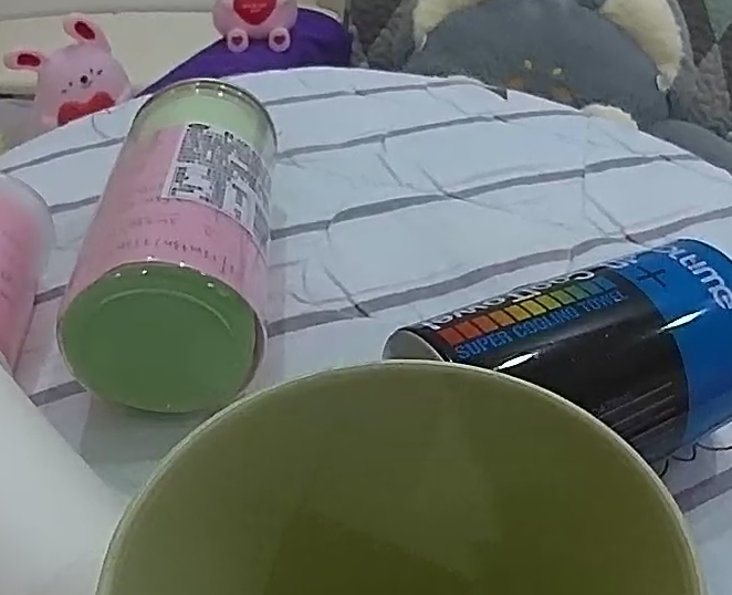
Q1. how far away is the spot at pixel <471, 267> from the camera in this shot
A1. about 11 in

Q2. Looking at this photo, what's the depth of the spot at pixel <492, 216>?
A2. about 12 in

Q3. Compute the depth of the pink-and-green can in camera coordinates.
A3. about 7 in

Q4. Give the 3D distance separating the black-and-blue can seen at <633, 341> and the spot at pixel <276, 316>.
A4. about 5 in

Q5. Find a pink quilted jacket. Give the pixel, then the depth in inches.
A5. I can't find the pink quilted jacket in this picture.

